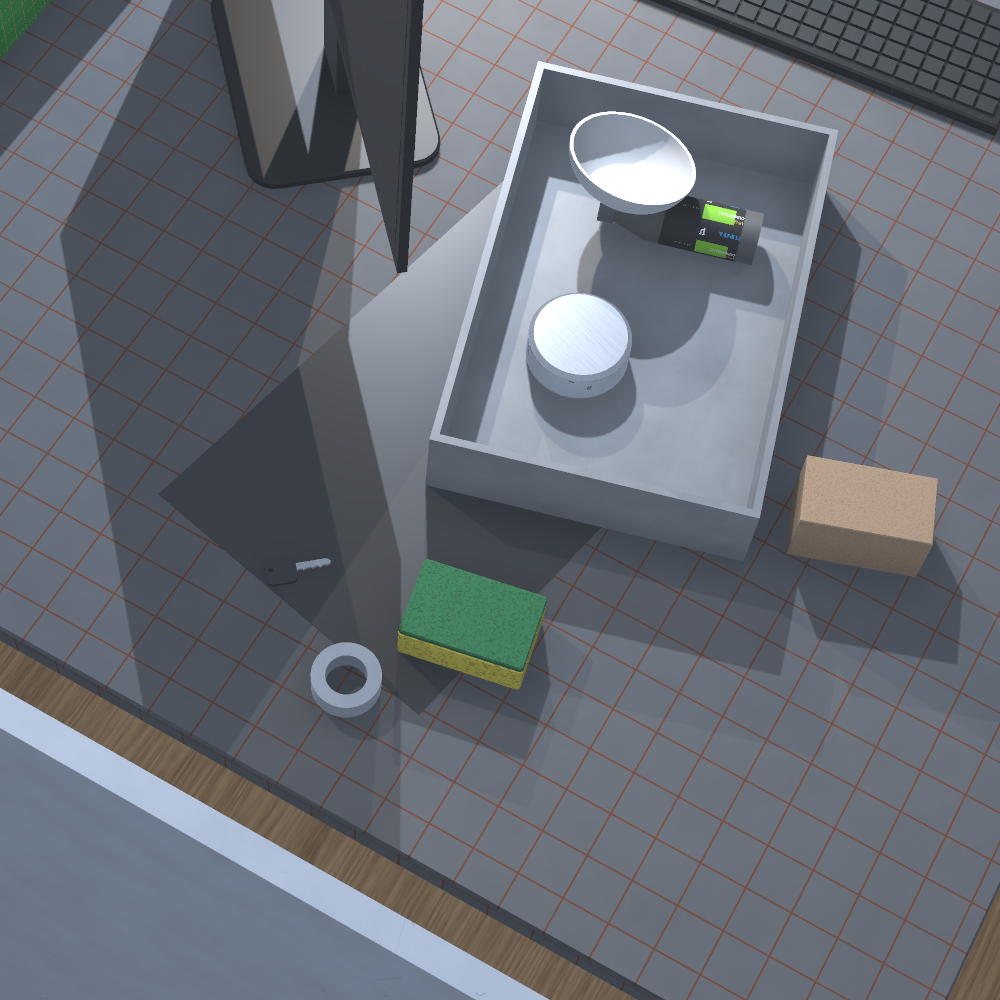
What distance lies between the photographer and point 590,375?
71.53 inches

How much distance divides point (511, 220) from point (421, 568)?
0.359 m

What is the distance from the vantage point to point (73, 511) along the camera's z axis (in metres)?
1.771

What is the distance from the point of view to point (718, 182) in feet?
6.418

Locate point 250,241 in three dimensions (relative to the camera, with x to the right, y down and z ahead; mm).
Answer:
(-210, -217, 1899)

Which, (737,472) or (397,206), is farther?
(737,472)

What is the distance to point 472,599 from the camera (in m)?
1.714

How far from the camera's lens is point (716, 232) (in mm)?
1884

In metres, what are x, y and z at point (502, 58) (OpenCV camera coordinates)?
(0.002, -0.392, 2.007)

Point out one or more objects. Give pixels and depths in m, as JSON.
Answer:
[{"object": "sponge", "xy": [471, 624], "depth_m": 1.704}, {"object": "can", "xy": [578, 345], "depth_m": 1.829}]

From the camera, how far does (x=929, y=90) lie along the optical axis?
6.577ft

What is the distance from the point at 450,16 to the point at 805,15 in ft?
1.050

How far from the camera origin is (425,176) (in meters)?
1.942

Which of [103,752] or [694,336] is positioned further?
[694,336]

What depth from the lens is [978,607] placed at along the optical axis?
1788 millimetres

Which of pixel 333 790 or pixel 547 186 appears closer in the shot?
pixel 333 790

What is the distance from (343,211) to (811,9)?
474mm

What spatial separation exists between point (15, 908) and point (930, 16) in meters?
1.117
